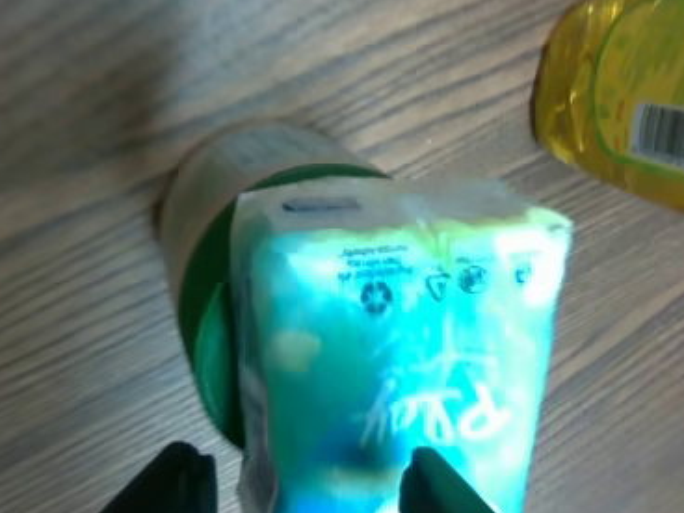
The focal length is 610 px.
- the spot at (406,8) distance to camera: 188 mm
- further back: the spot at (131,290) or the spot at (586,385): The spot at (586,385)
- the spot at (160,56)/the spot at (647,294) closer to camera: The spot at (160,56)
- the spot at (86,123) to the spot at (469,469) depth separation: 68 mm
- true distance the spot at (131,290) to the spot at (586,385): 204 mm
